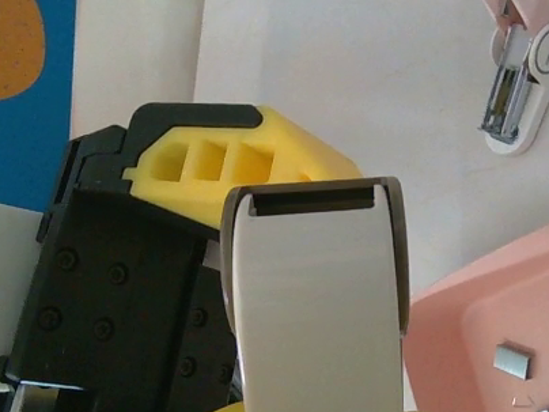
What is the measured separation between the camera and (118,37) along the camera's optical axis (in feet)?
2.287

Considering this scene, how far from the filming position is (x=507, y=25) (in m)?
0.248

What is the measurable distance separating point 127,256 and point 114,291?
1.1cm

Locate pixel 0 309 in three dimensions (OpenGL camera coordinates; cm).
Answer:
(-7.3, -2.8, -14.9)

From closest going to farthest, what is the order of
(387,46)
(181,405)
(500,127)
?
1. (181,405)
2. (500,127)
3. (387,46)

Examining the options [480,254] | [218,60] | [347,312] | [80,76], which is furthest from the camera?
[80,76]

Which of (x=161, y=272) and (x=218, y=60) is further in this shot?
(x=218, y=60)

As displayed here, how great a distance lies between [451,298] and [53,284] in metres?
0.203

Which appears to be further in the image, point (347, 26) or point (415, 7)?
point (347, 26)

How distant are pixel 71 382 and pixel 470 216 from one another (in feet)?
0.739

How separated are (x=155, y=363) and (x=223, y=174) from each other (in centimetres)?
6.9

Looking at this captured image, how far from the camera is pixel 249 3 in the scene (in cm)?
55.7

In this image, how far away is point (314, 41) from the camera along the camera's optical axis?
445 mm

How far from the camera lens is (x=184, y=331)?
168 millimetres

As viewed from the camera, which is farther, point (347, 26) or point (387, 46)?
point (347, 26)

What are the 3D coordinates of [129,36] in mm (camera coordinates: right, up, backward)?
(-178, 210, -702)

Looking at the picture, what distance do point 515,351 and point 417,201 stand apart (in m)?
0.113

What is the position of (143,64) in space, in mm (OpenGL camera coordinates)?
(-166, 180, -717)

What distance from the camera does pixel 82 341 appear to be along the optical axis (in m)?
0.149

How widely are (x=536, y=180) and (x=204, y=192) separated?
19.6 cm

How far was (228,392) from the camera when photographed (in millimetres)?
179

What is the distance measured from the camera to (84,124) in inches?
27.60

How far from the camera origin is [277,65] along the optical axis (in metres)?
0.501
